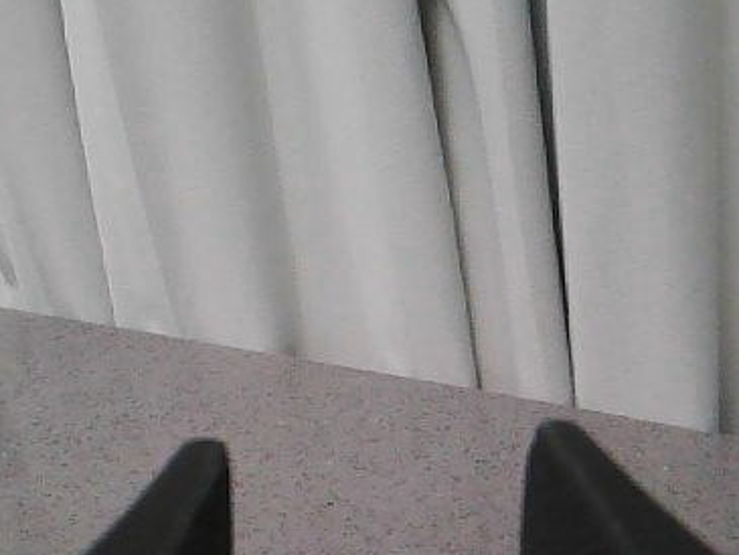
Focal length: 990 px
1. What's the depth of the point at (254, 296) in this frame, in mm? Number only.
827
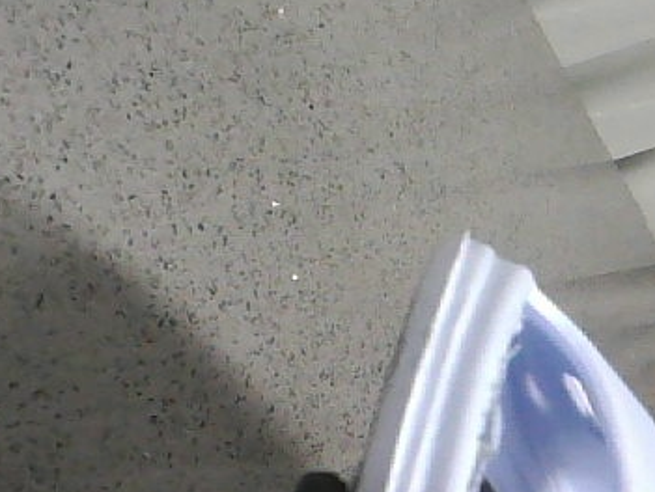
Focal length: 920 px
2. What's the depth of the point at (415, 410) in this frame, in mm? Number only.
99
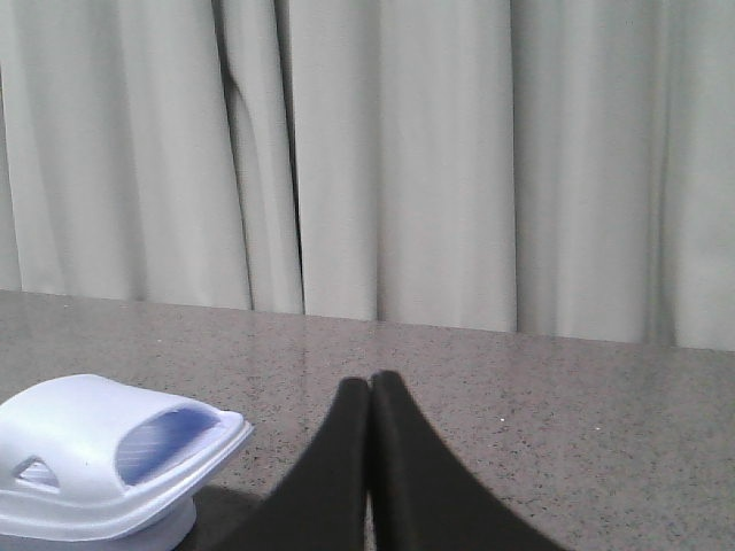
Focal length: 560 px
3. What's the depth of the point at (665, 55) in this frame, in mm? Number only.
584
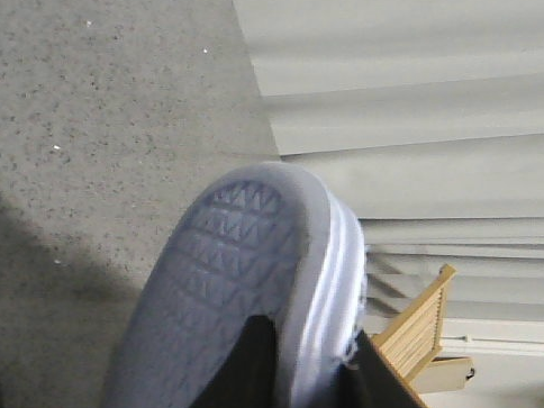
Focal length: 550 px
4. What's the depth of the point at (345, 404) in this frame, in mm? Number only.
89
